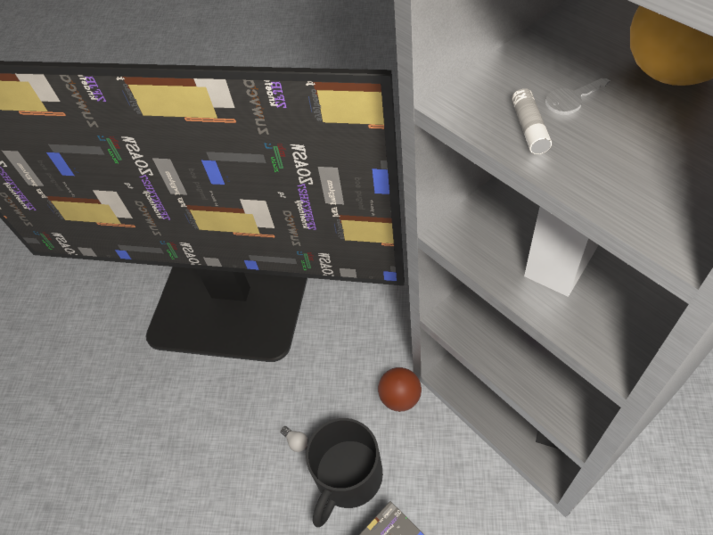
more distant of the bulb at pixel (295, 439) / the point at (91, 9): the point at (91, 9)
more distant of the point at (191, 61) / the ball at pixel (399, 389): the point at (191, 61)
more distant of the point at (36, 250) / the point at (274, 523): the point at (36, 250)
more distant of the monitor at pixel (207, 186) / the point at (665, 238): the monitor at pixel (207, 186)
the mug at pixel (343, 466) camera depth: 77.9 cm
